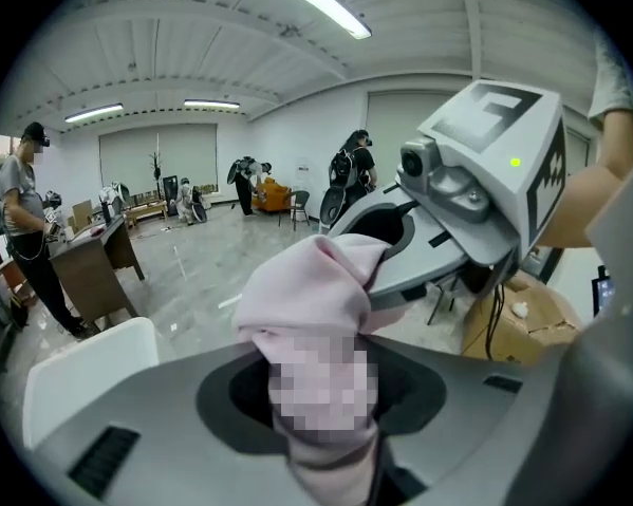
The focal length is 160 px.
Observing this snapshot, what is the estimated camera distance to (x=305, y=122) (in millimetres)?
2867

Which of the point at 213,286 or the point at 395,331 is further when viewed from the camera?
the point at 213,286

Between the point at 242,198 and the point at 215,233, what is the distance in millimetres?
1227

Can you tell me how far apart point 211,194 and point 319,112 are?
12.686ft

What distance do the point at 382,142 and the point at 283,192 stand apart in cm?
218.8

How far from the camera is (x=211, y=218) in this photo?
329.0 cm

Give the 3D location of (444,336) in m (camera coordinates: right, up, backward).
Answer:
(1.054, -0.684, -1.000)

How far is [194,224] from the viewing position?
9.540ft

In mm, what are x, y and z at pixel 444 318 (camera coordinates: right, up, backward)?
(1188, -603, -1169)

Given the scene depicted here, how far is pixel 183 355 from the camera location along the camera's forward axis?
2.490 feet

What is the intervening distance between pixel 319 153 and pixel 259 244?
2.18 metres

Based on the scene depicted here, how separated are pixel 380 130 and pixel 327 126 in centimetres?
105.7

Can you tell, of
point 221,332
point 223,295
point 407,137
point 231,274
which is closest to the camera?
point 221,332

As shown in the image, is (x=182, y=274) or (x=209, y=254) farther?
(x=209, y=254)

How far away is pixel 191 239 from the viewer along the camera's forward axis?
89.82 inches

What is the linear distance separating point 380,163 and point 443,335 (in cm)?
257.9

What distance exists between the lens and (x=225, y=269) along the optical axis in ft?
5.37

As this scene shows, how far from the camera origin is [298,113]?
2889mm

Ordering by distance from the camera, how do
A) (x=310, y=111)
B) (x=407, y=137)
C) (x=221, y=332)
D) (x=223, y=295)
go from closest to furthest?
(x=221, y=332) < (x=223, y=295) < (x=407, y=137) < (x=310, y=111)

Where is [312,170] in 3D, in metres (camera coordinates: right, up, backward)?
(-0.094, 1.750, -3.174)

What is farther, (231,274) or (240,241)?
(240,241)

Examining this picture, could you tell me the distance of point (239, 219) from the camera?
3.28 metres

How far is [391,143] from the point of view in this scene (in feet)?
6.97
